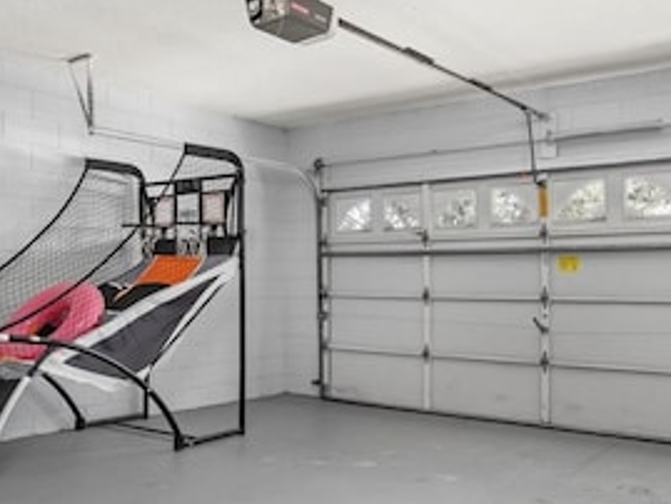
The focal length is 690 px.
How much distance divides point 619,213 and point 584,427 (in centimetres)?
173

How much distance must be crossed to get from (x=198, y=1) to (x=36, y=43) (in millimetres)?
1573

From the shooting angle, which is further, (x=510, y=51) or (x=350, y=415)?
(x=350, y=415)

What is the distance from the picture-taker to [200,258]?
5.17 m

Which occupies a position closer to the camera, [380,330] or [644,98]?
[644,98]

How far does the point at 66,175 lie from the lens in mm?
5828

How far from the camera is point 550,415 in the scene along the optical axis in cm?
541

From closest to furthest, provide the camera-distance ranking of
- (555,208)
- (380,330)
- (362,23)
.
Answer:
1. (362,23)
2. (555,208)
3. (380,330)

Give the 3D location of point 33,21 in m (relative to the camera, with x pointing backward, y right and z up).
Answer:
(-4.80, -1.85, 1.43)

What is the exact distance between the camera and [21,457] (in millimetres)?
4839

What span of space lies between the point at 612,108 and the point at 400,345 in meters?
2.85

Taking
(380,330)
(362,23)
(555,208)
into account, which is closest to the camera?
(362,23)

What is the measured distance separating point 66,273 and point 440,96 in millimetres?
3443

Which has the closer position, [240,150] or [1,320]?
[1,320]

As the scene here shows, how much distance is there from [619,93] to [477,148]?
1315mm

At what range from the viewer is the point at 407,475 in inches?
162

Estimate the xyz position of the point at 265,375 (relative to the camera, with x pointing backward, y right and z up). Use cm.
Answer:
(-729, -68, -131)

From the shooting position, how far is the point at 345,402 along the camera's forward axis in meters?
6.87

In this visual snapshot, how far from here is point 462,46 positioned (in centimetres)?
479

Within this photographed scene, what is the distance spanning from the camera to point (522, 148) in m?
5.76

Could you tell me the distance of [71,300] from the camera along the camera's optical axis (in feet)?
16.1

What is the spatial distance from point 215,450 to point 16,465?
3.98 feet

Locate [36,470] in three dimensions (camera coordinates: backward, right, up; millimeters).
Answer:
(-4500, -1813, -1372)
